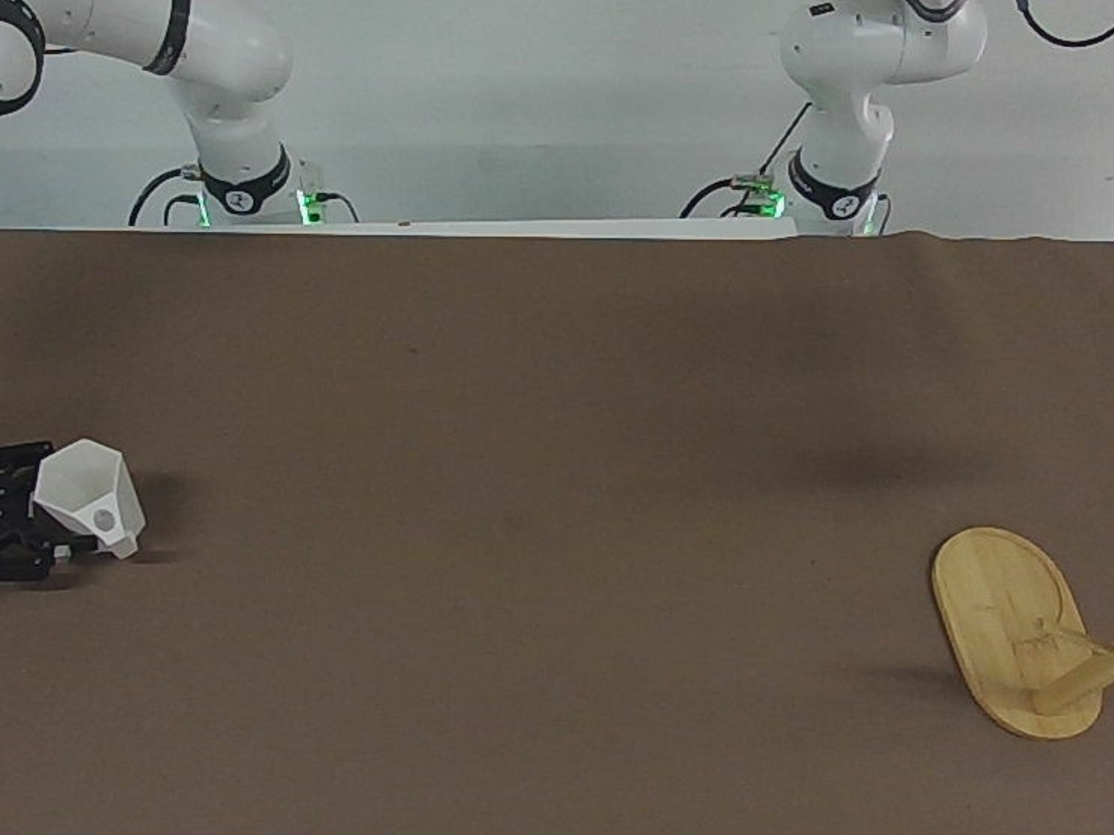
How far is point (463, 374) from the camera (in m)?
1.11
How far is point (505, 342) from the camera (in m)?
1.14
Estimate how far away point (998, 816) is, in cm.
82.4
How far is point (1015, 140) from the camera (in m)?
1.93
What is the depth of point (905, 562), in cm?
96.6
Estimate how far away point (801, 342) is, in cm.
114.2
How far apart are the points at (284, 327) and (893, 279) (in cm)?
78.0
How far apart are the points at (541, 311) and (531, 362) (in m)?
0.09
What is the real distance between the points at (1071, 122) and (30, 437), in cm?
197.5
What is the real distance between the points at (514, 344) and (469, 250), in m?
0.17
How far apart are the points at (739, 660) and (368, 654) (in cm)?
36.3
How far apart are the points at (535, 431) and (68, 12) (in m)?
0.65
